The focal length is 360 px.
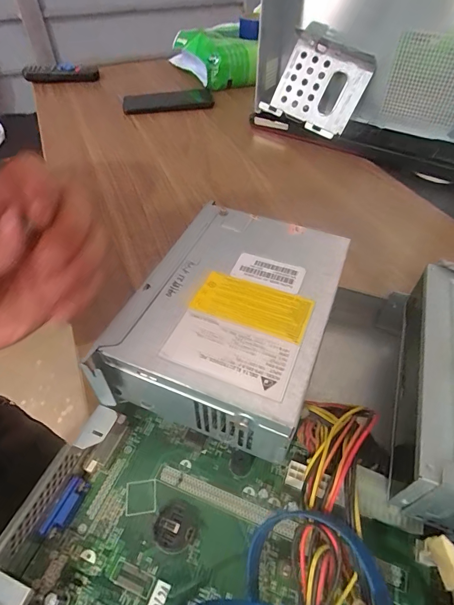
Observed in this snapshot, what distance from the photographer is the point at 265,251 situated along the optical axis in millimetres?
239

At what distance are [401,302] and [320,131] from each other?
0.372 metres

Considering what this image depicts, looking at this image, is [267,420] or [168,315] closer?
[267,420]

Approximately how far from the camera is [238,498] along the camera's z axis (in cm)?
20.9

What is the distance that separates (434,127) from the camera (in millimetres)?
534

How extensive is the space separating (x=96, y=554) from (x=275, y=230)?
225 mm

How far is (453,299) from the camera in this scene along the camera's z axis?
23.5cm

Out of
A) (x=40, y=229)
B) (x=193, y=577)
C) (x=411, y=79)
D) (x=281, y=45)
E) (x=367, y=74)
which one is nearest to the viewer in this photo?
(x=40, y=229)

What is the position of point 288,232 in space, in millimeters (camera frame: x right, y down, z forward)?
(44, -50, 255)

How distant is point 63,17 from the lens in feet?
3.521

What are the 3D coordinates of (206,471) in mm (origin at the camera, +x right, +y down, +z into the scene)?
(-13, 104, 220)

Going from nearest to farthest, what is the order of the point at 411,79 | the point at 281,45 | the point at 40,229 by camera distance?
the point at 40,229 < the point at 281,45 < the point at 411,79

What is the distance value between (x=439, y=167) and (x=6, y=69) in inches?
50.56

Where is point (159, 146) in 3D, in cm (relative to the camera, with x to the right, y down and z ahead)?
(-9.9, -22.8, 52.0)

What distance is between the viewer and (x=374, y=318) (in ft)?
0.994

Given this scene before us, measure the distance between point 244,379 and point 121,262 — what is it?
0.225 m

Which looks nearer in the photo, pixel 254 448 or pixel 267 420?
pixel 267 420

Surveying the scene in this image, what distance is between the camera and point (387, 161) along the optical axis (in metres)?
0.520

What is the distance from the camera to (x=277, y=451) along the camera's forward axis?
0.605ft

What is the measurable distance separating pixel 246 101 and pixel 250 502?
2.133 ft

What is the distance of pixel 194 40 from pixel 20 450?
76.1 centimetres

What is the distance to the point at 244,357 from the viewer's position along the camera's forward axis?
7.23 inches

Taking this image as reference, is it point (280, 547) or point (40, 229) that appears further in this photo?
point (280, 547)
